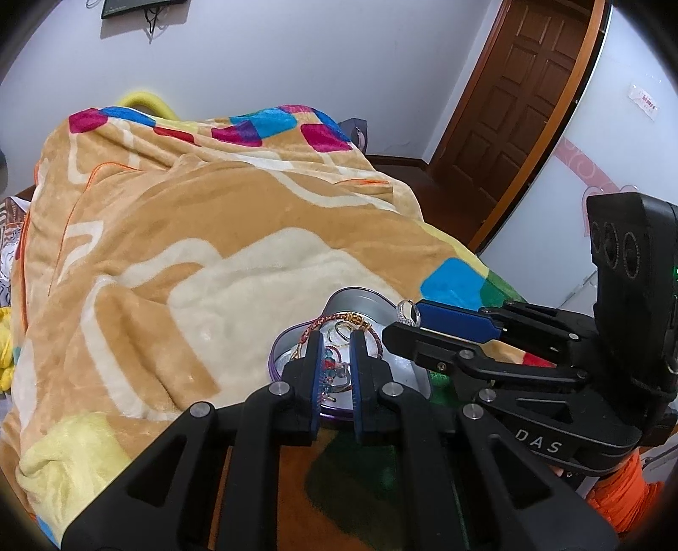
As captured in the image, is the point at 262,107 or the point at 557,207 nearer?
the point at 557,207

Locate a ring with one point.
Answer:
[407, 312]

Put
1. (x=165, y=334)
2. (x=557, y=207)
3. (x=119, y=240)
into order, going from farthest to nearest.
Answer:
(x=557, y=207) → (x=119, y=240) → (x=165, y=334)

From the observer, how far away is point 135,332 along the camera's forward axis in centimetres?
14.0

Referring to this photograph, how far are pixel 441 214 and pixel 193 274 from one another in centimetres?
171.7

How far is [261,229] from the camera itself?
0.766 ft

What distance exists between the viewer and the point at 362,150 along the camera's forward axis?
1306 mm

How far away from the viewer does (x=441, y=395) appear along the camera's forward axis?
0.169m

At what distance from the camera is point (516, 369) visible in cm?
8.5

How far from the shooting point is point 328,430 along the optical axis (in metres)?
0.144

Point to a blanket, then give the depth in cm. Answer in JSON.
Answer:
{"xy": [178, 237], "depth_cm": 19.8}

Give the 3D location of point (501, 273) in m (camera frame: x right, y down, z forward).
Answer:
(0.788, -0.001, 1.099)

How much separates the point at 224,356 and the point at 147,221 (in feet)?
0.499

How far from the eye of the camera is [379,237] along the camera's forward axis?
0.290 meters

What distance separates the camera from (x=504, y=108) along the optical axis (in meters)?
1.250

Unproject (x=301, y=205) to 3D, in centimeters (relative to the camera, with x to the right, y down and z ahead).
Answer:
(-4.0, -7.2, 27.0)

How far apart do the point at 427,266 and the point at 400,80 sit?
1.640m

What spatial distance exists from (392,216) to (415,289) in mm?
120

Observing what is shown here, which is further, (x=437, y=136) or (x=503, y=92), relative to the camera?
(x=437, y=136)
